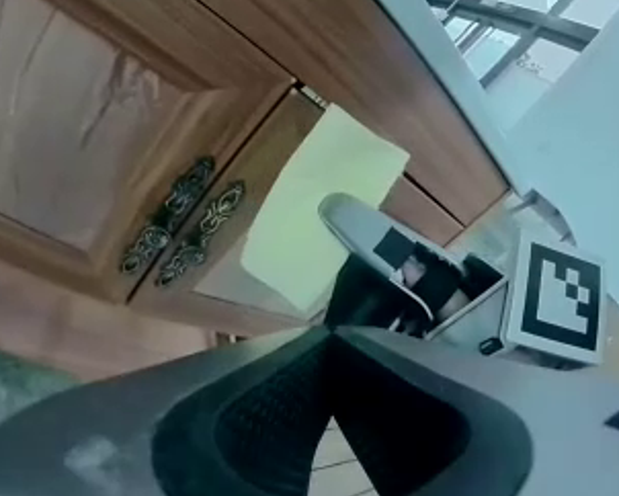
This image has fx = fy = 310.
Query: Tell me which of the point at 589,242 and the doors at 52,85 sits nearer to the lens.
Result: The doors at 52,85
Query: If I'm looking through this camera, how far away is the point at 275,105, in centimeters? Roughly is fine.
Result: 19 cm
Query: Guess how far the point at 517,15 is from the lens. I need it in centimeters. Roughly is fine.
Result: 265 cm
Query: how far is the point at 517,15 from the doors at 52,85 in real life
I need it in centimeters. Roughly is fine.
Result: 459 cm
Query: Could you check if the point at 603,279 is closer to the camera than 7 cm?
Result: No
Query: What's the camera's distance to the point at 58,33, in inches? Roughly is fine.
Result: 5 in
